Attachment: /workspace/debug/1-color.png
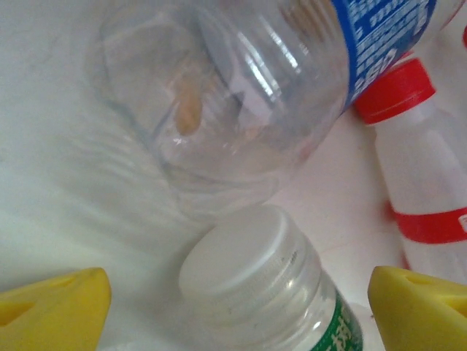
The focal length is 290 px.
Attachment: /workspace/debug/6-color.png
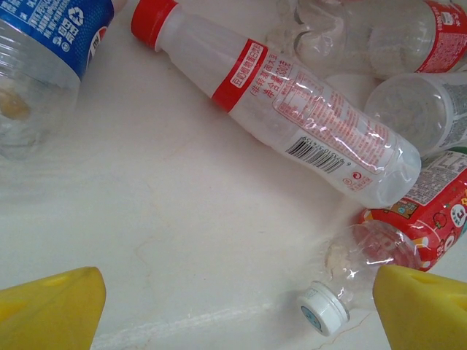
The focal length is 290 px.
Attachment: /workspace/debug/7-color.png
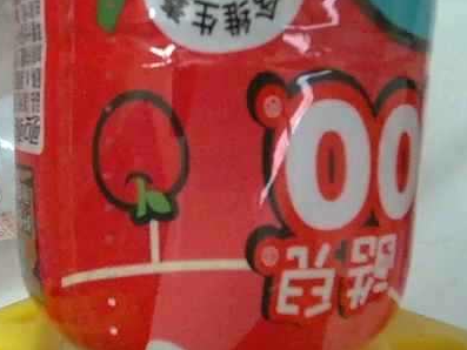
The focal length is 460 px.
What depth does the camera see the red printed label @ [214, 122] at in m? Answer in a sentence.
From the viewpoint of this photo, the red printed label @ [214, 122] is 0.057 m away.
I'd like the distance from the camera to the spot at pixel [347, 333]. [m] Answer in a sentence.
The photo places the spot at pixel [347, 333] at a depth of 0.068 m.
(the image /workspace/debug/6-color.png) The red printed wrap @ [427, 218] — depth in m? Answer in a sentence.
The camera sees the red printed wrap @ [427, 218] at a depth of 0.203 m.
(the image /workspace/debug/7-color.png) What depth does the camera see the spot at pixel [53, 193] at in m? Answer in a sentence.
From where the picture was taken, the spot at pixel [53, 193] is about 0.063 m away.
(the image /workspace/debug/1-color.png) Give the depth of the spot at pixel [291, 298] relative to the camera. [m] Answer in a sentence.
Relative to the camera, the spot at pixel [291, 298] sits at a depth of 0.077 m.
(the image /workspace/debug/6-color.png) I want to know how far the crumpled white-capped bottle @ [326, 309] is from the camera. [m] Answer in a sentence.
The estimated depth of the crumpled white-capped bottle @ [326, 309] from the camera is 0.180 m.
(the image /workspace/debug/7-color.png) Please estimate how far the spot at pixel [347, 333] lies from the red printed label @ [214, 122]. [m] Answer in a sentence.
In the real scene, the spot at pixel [347, 333] and the red printed label @ [214, 122] are separated by 0.036 m, point to point.
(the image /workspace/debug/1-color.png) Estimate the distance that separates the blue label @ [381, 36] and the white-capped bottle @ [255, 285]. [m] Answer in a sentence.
In the real scene, the blue label @ [381, 36] and the white-capped bottle @ [255, 285] are separated by 0.070 m, point to point.
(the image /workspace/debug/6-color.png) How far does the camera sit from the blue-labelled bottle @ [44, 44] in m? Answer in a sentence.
The range from the camera to the blue-labelled bottle @ [44, 44] is 0.114 m.
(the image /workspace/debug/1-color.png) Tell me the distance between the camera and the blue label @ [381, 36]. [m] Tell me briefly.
The blue label @ [381, 36] is at a depth of 0.069 m.
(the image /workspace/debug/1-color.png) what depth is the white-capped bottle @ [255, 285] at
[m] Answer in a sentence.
Looking through the camera, the white-capped bottle @ [255, 285] is about 0.076 m away.
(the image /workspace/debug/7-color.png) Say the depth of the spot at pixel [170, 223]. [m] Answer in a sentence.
The photo places the spot at pixel [170, 223] at a depth of 0.059 m.
